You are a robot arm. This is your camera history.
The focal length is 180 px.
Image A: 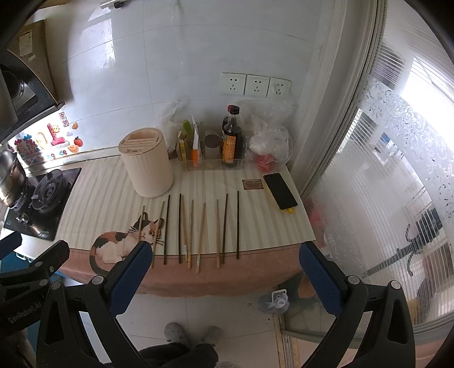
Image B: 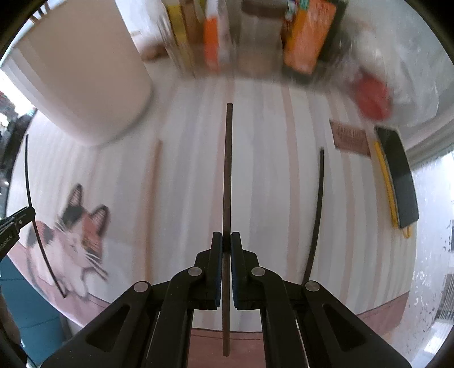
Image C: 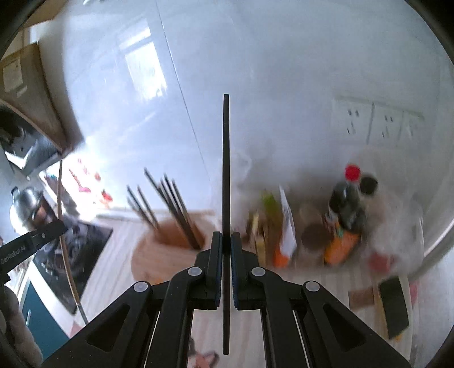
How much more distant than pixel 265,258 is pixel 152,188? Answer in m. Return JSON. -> {"answer_m": 0.11}
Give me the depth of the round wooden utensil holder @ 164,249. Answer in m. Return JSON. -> {"answer_m": 0.24}
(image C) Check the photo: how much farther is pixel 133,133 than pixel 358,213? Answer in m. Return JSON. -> {"answer_m": 0.09}
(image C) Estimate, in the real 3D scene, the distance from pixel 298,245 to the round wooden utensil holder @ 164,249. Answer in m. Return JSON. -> {"answer_m": 0.25}
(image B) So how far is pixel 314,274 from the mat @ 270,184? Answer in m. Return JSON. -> {"answer_m": 0.14}
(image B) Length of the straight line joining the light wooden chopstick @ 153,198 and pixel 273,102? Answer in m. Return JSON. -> {"answer_m": 0.24}
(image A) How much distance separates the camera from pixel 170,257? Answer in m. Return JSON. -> {"answer_m": 0.46}
